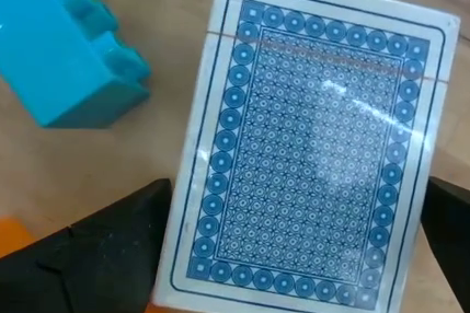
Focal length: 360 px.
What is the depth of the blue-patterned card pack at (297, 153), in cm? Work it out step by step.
True span ~ 6.2 cm
Edges: (188, 131), (426, 180)
Span in pixels = sqrt((426 - 188)**2 + (180 - 131)**2) = 243 px
Distance = focal length * true span / span in pixels = 360 * 6.2 / 243 = 9.2 cm
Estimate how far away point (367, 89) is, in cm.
9.1
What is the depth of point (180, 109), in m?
0.104
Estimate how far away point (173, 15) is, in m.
0.104
